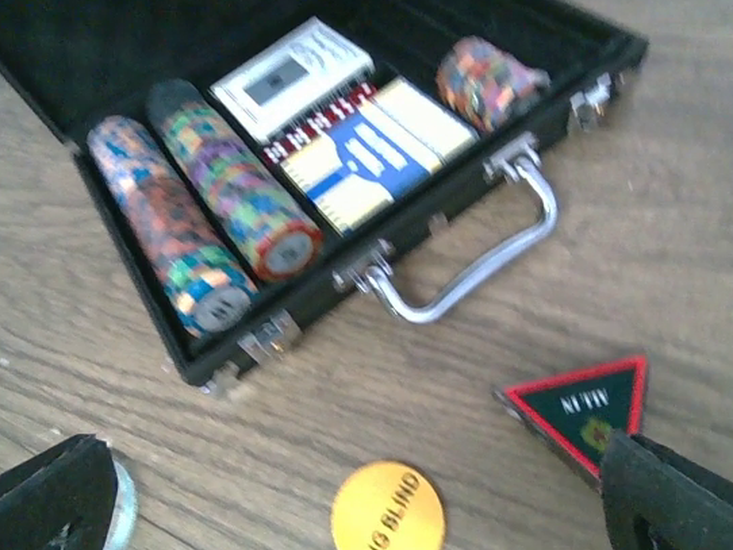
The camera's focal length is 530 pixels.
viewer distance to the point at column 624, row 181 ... 28.1 cm
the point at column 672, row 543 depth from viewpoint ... 7.3 cm
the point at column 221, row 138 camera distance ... 30.1 cm
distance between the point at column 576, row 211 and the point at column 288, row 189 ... 15.6 cm
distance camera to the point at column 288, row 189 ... 29.9 cm
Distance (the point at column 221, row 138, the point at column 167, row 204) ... 5.1 cm
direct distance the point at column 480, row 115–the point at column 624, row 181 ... 8.3 cm
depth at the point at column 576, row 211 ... 27.8 cm
